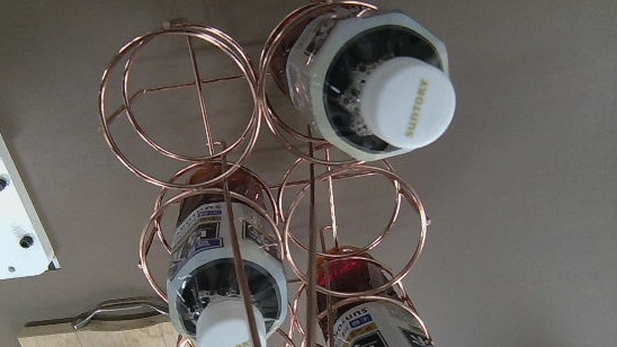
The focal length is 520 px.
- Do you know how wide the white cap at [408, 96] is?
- 3.9 centimeters
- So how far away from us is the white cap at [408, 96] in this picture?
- 21.6 centimeters
